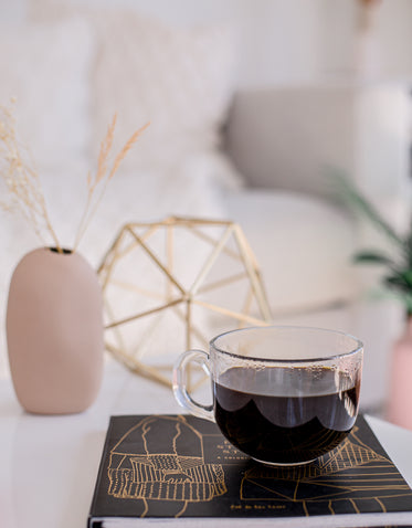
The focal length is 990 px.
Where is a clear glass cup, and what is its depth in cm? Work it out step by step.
Position in the image: (280, 390)
Edges: (173, 383), (357, 394)
Size in the image = sqrt((357 - 173)^2 + (394 - 383)^2) = 184 px
Real size: about 12.9 cm
Distance = focal length * real size / size in the image = 990 * 12.9 / 184 = 69.4 cm
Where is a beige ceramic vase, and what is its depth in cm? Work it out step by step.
Position in the image: (55, 331)
Edges: (51, 250), (57, 413)
Size in the image = sqrt((57 - 51)^2 + (413 - 250)^2) = 163 px
Real size: about 13.4 cm
Distance = focal length * real size / size in the image = 990 * 13.4 / 163 = 81.4 cm
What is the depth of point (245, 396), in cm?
69.6
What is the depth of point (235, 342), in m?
0.748
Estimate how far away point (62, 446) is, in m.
0.773
